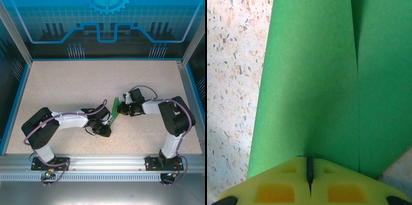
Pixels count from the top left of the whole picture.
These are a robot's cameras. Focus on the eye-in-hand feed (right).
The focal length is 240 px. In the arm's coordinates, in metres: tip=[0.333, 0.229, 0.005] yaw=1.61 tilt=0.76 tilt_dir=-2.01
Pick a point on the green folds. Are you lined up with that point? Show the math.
Green folds: pixel (356, 68)
Going straight down, the gripper lands at: (315, 168)
Gap right in the image ~ 0.020 m
Gap up in the image ~ 0.041 m
Image right, in the arm's axes = (cos(yaw), sin(yaw)) = (cos(1.61), sin(1.61)) = (-0.039, 0.999)
Image up, in the arm's axes = (-sin(yaw), cos(yaw)) = (-0.999, -0.039)
Move = gap right * image right + gap up * image up = 0.020 * (-0.039, 0.999) + 0.041 * (-0.999, -0.039) = (-0.042, 0.018) m
New position = tip + move = (0.333, 0.229) + (-0.042, 0.018) = (0.291, 0.247) m
Distance to move = sqrt((-0.042)**2 + 0.018**2) = 0.046 m
Lined up (within 0.02 m)? 0.046 >= 0.02, so no
